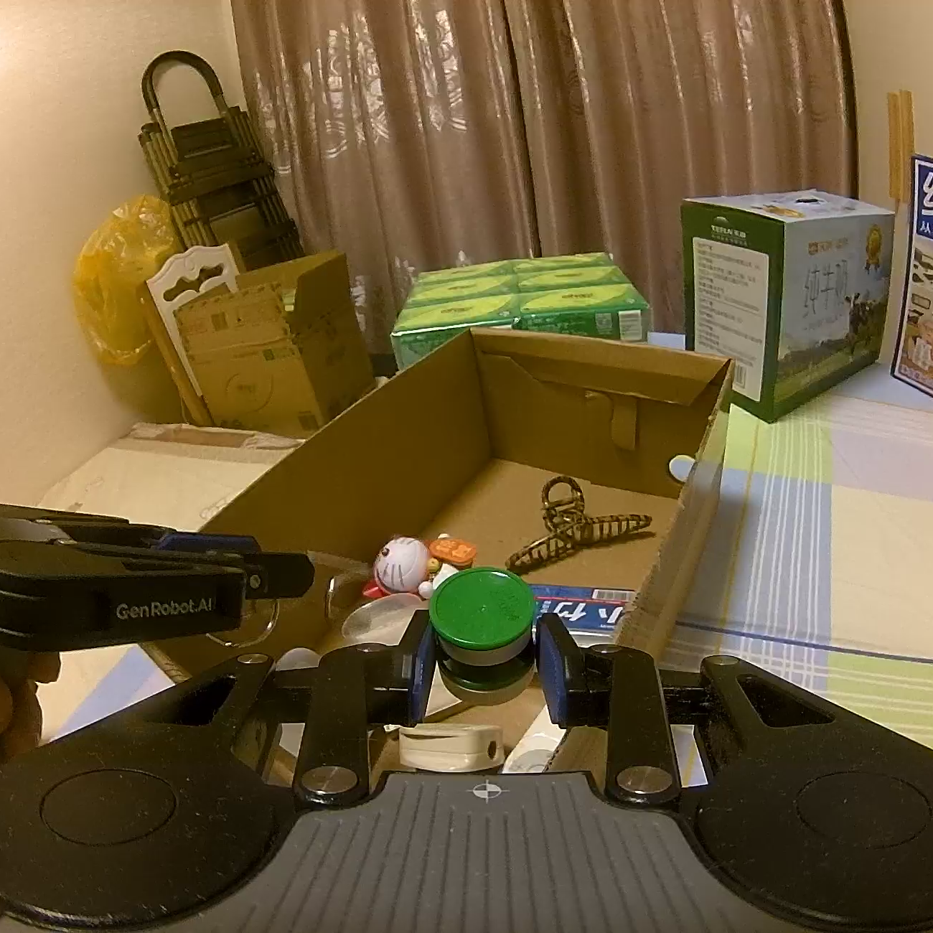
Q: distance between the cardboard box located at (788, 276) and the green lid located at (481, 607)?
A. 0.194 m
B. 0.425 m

B

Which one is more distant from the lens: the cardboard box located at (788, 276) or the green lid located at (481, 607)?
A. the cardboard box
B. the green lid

A

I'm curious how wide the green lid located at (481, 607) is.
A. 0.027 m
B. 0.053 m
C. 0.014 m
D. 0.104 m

A

